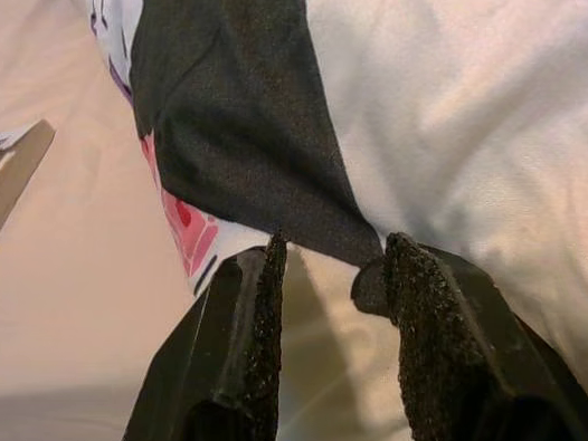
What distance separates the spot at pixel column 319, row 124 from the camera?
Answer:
106 mm
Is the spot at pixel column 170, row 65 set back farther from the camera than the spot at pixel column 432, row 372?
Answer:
yes
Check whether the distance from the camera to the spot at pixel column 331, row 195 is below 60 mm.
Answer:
no
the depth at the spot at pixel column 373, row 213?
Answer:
105 mm
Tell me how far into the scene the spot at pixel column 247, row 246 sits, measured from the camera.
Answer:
119 mm
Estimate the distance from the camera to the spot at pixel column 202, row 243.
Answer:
130 mm
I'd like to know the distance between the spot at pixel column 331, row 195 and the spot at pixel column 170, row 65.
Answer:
65 mm
